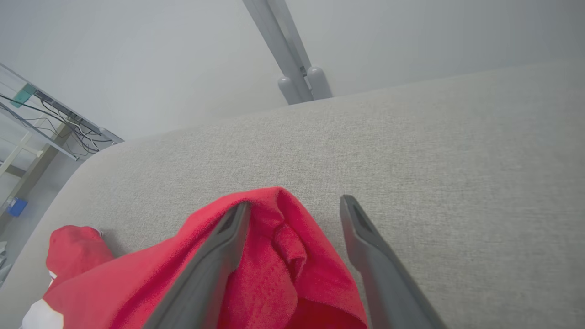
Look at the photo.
> Determine whether pixel (395, 290) is located at a distance greater than 5 inches from the camera.
no
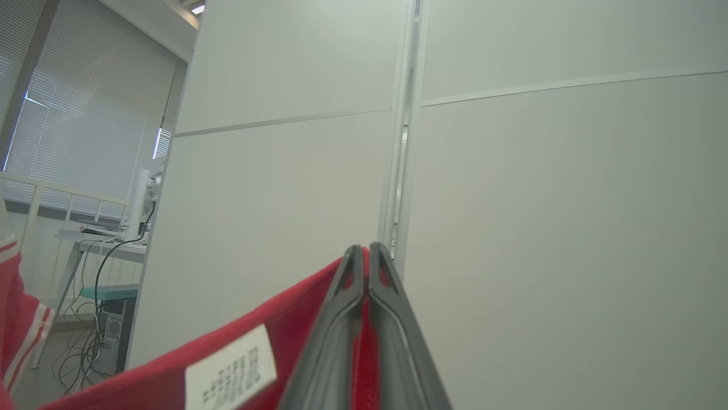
> Determine whether pixel (174, 200) is located at a distance greater than 22 inches from the camera.
yes
